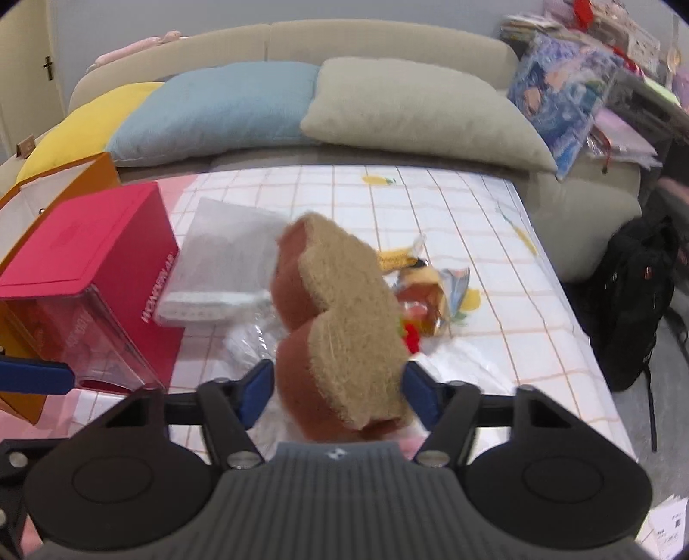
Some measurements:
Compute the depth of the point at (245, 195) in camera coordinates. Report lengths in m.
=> 0.400m
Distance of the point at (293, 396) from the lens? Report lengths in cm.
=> 12.4cm
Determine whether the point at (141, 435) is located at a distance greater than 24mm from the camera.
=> yep
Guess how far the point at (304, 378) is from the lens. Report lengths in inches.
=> 4.8in
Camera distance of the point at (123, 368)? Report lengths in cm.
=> 18.3cm
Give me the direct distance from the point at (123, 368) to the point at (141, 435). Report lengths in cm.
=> 16.5cm
